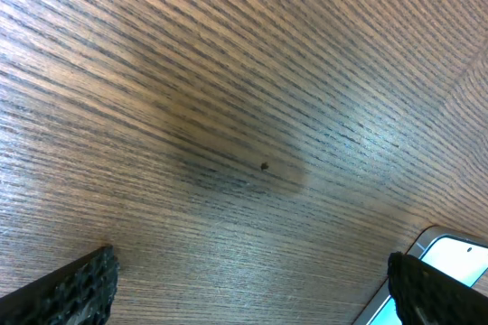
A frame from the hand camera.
* **finger-to-phone located at 458,253 gap (meters):** 0.130
